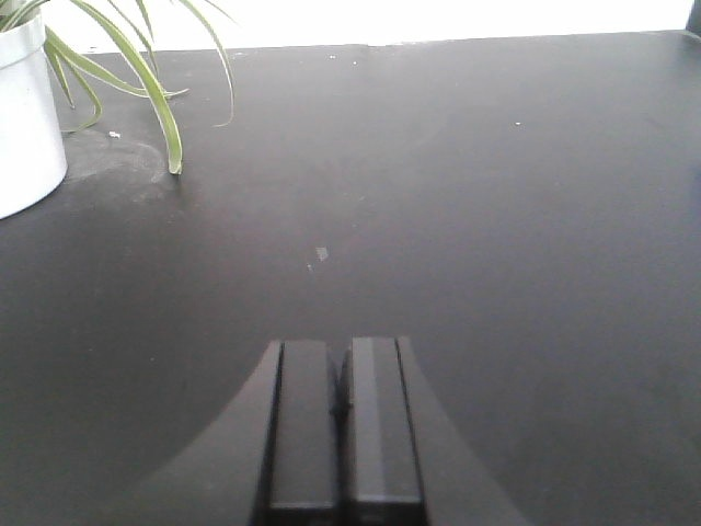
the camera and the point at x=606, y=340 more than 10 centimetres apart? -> yes
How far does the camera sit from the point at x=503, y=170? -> Maybe 46 centimetres.
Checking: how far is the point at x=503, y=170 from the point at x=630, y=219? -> Looks like 11 centimetres.
